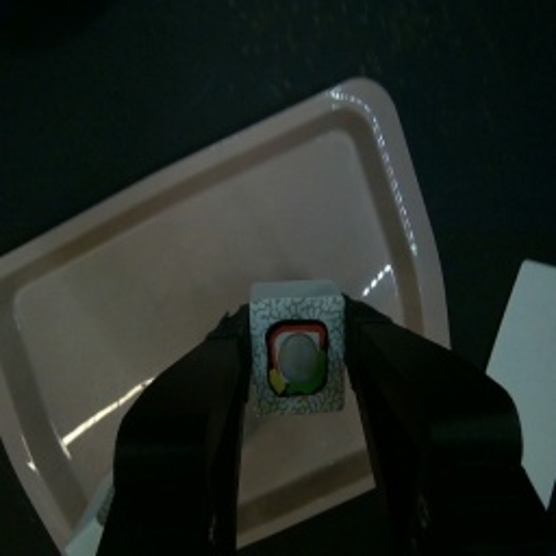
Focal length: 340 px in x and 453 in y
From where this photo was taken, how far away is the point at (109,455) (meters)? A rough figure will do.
0.20 m
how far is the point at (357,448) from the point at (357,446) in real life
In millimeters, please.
1 mm
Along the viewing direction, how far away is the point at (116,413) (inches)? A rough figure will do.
8 in
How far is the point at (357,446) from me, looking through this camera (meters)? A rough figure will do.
0.21 m
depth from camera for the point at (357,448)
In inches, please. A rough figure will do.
8 in
